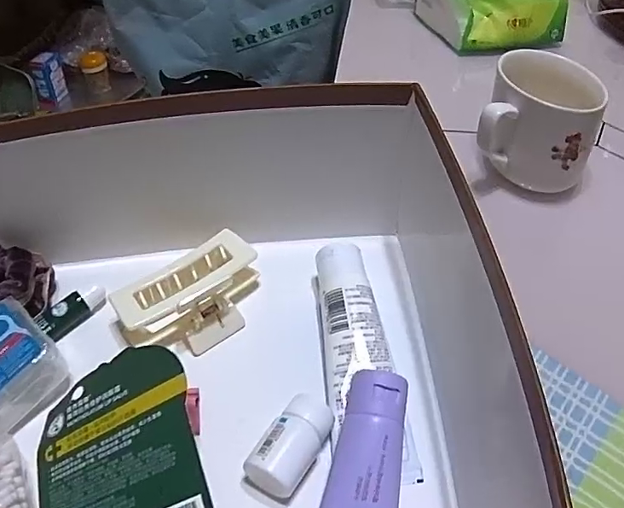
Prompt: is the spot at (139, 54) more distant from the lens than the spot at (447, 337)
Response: Yes

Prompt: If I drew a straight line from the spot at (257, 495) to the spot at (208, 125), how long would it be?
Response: 20 cm

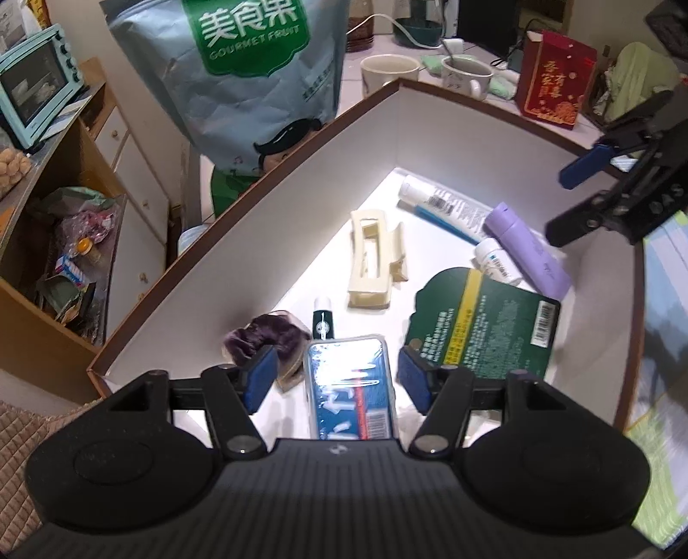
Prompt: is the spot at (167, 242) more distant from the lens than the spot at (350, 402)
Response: Yes

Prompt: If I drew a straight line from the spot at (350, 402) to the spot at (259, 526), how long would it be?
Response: 16 cm

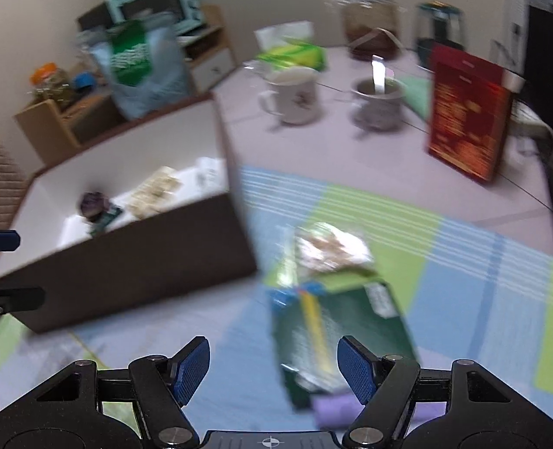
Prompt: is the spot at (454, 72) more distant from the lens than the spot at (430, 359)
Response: Yes

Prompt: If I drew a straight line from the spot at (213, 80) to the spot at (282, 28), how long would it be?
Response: 79 cm

